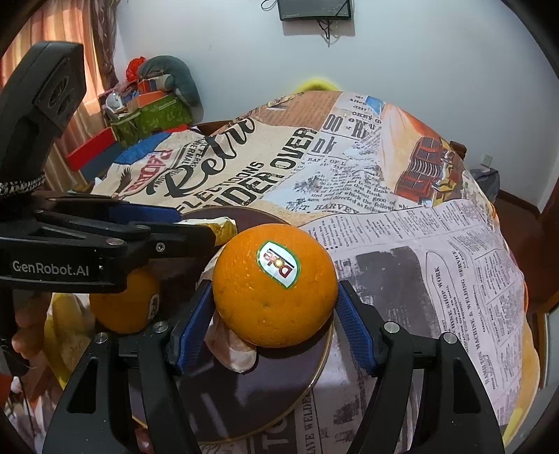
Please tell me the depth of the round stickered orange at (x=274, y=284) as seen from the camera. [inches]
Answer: As far as I can tell, the round stickered orange at (x=274, y=284) is 3.5 inches from the camera.
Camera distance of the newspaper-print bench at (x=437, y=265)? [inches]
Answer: The distance from the camera to the newspaper-print bench at (x=437, y=265) is 5.7 inches.
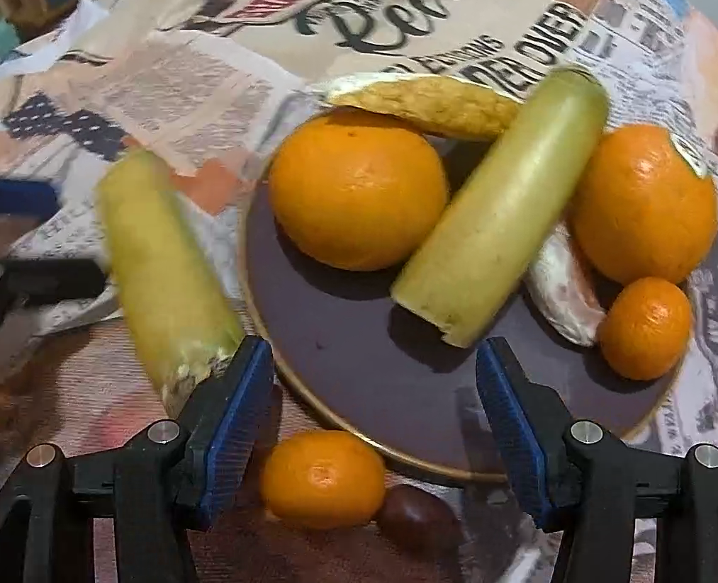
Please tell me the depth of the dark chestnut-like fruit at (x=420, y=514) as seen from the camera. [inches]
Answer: As far as I can tell, the dark chestnut-like fruit at (x=420, y=514) is 4.5 inches from the camera.
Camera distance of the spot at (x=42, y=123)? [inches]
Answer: The distance from the camera to the spot at (x=42, y=123) is 9.2 inches.
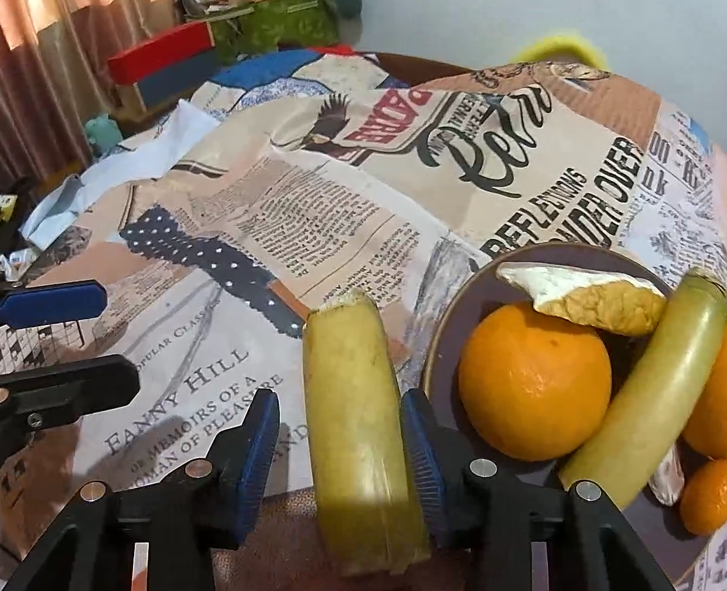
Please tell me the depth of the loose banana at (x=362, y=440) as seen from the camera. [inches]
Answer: As far as I can tell, the loose banana at (x=362, y=440) is 4.3 inches from the camera.
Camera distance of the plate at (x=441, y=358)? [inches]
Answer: The distance from the camera to the plate at (x=441, y=358) is 5.9 inches.
